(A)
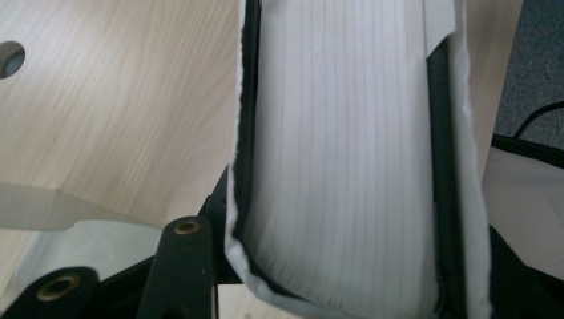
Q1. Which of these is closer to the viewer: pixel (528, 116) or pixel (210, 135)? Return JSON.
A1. {"value": "pixel (210, 135)"}

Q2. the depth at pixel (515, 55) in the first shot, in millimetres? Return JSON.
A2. {"value_mm": 1008}

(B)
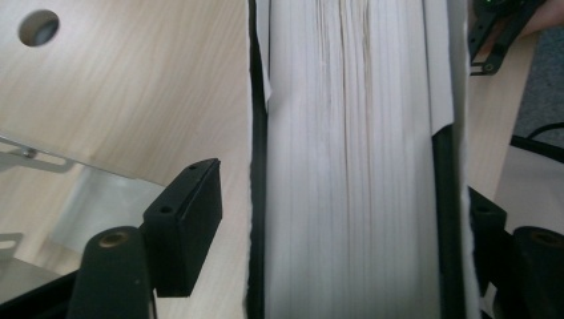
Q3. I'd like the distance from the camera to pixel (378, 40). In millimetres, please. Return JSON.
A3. {"value_mm": 74}

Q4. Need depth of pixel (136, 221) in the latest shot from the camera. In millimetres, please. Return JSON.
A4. {"value_mm": 273}

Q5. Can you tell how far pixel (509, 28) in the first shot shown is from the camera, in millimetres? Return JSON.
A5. {"value_mm": 276}

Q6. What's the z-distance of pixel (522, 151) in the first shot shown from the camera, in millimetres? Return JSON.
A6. {"value_mm": 392}

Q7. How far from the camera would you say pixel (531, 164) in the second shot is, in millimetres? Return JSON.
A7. {"value_mm": 341}

